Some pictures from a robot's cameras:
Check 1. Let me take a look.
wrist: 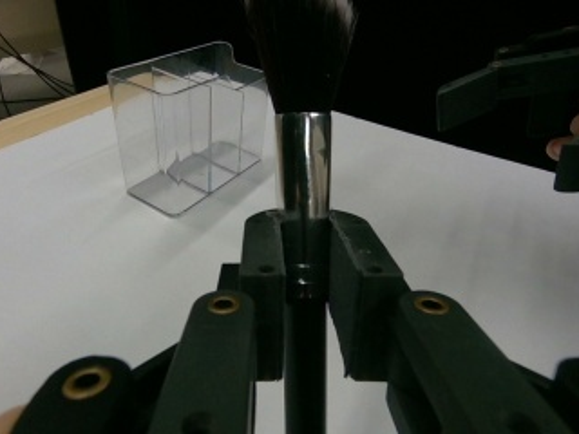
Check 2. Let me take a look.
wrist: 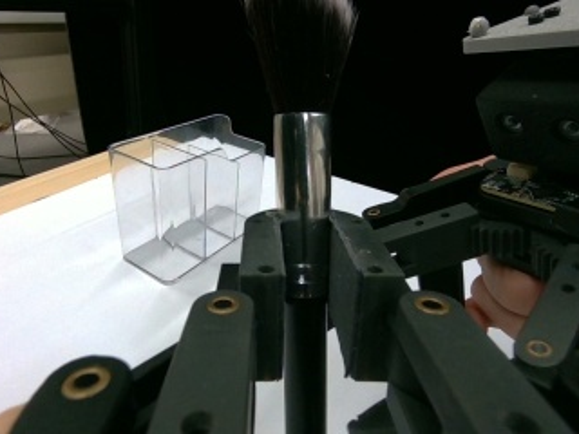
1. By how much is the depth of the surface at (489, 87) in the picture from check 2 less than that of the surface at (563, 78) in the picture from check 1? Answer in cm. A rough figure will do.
9 centimeters
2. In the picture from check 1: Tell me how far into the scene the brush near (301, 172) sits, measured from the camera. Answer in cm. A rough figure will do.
8 centimeters
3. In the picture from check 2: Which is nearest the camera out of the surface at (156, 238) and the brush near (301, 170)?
the brush near (301, 170)
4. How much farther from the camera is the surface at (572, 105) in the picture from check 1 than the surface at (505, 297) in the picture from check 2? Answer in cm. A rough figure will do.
9 centimeters
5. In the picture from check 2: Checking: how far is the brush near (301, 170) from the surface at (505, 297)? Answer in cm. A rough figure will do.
11 centimeters
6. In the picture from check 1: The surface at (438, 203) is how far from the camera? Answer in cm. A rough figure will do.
37 centimeters
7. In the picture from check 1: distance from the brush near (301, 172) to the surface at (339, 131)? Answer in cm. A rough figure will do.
40 centimeters
